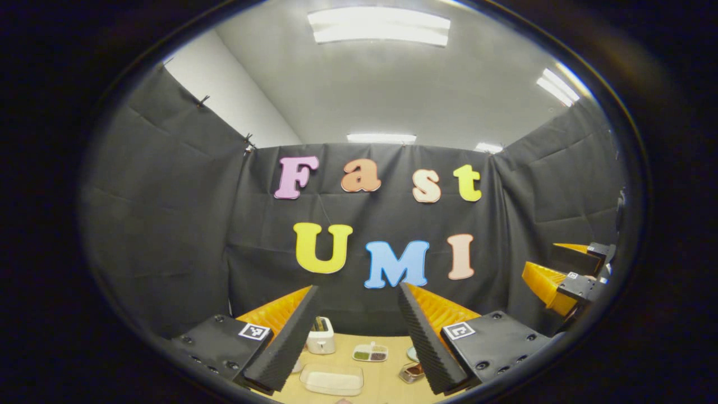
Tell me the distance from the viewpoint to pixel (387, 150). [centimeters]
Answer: 113.5 centimeters
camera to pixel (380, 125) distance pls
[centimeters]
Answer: 291.0 centimeters
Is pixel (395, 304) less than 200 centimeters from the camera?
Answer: yes
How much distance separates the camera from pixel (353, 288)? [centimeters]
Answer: 93.3 centimeters
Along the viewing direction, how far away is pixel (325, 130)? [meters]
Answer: 3.161 meters
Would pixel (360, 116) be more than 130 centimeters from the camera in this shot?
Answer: yes
